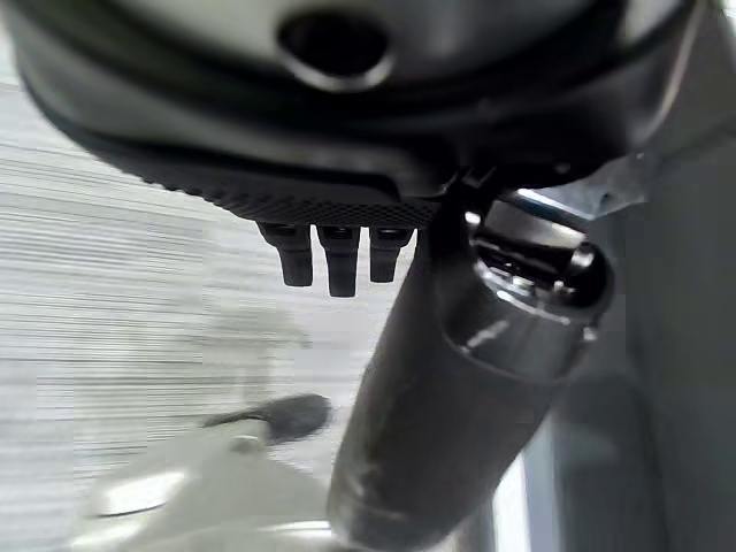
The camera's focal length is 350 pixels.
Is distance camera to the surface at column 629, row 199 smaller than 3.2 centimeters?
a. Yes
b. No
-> b.
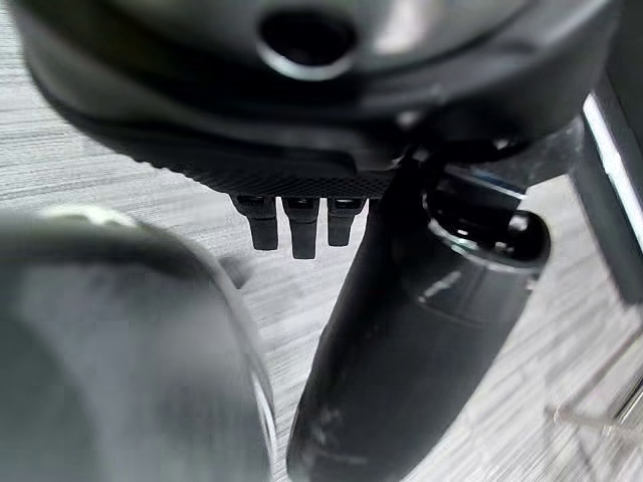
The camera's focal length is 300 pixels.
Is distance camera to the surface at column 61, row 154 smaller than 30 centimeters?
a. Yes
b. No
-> b.
